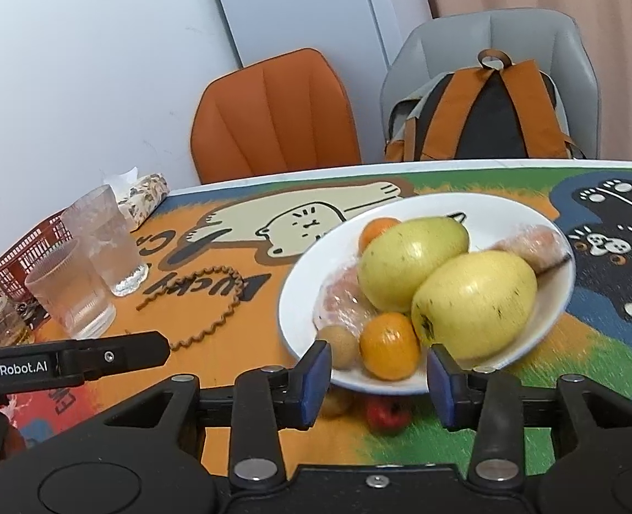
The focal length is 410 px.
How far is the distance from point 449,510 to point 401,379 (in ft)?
0.610

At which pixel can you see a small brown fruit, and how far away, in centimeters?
[341,346], 23.5 centimeters

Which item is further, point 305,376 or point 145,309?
point 145,309

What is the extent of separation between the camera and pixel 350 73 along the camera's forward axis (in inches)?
42.30

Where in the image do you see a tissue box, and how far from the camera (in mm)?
(143, 197), 696 mm

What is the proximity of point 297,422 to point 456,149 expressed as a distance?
25.76 inches

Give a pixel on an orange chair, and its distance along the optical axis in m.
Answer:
(272, 114), 1.133 m

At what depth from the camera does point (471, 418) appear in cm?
8.7

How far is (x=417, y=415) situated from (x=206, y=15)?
51.17 inches

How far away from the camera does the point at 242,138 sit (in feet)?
3.770

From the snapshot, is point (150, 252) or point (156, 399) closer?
point (156, 399)

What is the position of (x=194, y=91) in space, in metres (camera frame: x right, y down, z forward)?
(-0.375, -0.484, 1.121)

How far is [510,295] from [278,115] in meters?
1.042

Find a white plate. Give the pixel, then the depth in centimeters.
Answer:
(559, 296), 20.6 centimeters

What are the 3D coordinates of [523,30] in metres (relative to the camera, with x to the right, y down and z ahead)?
(0.395, -0.456, 0.648)

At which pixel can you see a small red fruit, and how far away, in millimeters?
(386, 415), 209 millimeters

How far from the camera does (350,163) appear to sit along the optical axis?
1086 mm

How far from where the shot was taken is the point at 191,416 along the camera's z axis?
8.2 cm

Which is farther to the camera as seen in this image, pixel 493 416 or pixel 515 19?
pixel 515 19

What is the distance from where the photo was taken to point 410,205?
349 mm

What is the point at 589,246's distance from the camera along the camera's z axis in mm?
279

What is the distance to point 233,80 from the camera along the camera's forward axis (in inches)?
44.67

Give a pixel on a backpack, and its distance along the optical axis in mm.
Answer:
(486, 114), 646 mm
